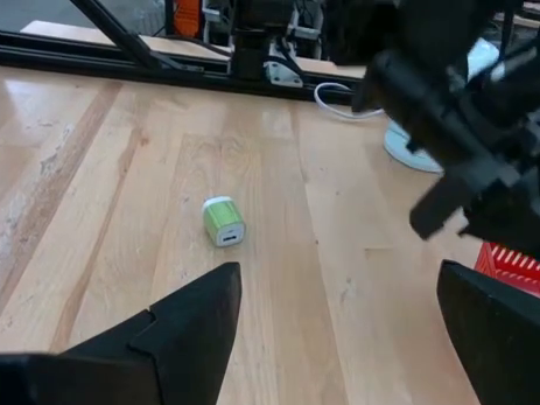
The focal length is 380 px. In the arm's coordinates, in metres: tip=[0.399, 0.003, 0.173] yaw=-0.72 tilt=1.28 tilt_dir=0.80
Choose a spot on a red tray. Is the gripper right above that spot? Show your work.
Red tray: pixel (503, 263)
Spot straight below the gripper: below the image
Offset right in the image ≈ 0.192 m
Offset up in the image ≈ 0.163 m
Image right, in the arm's axes = (cos(yaw), sin(yaw)) = (cos(-0.72), sin(-0.72)) = (0.752, -0.659)
Image up, in the arm's axes = (-sin(yaw), cos(yaw)) = (0.659, 0.752)
Move = offset right · image right + offset up · image up = 0.192 · (0.752, -0.659) + 0.163 · (0.659, 0.752) = (0.252, -0.004) m
New position = tip + move = (0.399, 0.003) + (0.252, -0.004) = (0.651, -0.001) m
Distance to move = √(0.252² + (-0.004)²) = 0.252 m
Lined up (within 0.02 m)? 0.252 ≥ 0.02, so no
